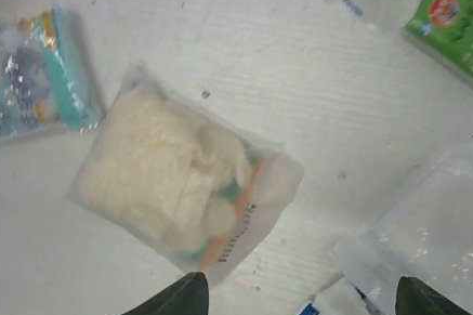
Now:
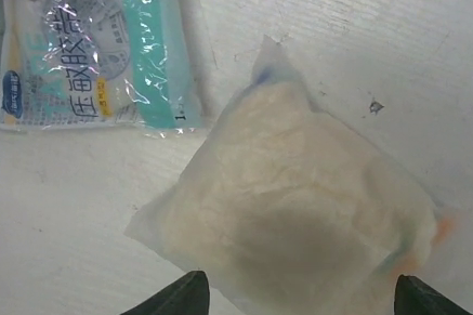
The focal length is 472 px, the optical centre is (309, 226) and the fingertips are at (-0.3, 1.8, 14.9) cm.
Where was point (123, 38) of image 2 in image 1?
[48, 76]
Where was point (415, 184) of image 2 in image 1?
[233, 137]
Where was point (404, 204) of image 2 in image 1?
[224, 148]
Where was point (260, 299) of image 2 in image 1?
[149, 228]
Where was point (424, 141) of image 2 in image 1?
[240, 110]
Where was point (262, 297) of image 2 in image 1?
[149, 226]
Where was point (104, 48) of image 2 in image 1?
[39, 84]
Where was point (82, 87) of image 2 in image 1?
[27, 107]
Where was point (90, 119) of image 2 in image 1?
[34, 127]
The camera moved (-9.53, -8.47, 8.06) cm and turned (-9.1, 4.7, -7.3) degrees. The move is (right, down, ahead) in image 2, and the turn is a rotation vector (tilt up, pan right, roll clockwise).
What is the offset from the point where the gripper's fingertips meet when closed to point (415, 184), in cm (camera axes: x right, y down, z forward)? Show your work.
Same point in image 1: (233, 137)
Lens distortion: small
Without the rotation = (233, 137) rotated by (9.1, -4.7, 7.3) degrees = (206, 42)
Parallax in x = 206 − 415 = -209 px
Pixels from centre = 206 − 309 = -103 px
Depth = (focal length × move right − pixels from centre × move ahead) / parallax = (472 × (-9.53) − (-103) × 8.06) / (-209) = (-4498.16 − (-830.18)) / (-209) = -3667.98 / (-209) = 17.6 cm
Right of the camera = (x − centre x) × depth / focal length = (415 − 309) × 17.6 / 472 = 4.0 cm
Down from the camera = (y − centre y) × depth / focal length = (184 − 226) × 17.6 / 472 = -1.6 cm
From the fingertips = (right, down, depth) − fingertips = (4.0, -1.6, 17.6) − (-0.3, 1.8, 14.9) = (4.3, -3.4, 2.7) cm
Between the fingers? no
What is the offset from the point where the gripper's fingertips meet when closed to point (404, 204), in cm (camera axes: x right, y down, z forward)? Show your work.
Same point in image 1: (224, 148)
Lens distortion: small
Without the rotation = (224, 148) rotated by (9.1, -4.7, 7.3) degrees = (195, 53)
Parallax in x = 195 − 404 = -209 px
Pixels from centre = 195 − 309 = -114 px
Depth = (focal length × move right − pixels from centre × move ahead) / parallax = (472 × (-9.53) − (-114) × 8.06) / (-209) = (-4498.16 − (-918.84)) / (-209) = -3579.32 / (-209) = 17.1 cm
Right of the camera = (x − centre x) × depth / focal length = (404 − 309) × 17.1 / 472 = 3.4 cm
Down from the camera = (y − centre y) × depth / focal length = (204 − 226) × 17.1 / 472 = -0.8 cm
From the fingertips = (right, down, depth) − fingertips = (3.4, -0.8, 17.1) − (-0.3, 1.8, 14.9) = (3.7, -2.6, 2.2) cm
Between the fingers? no
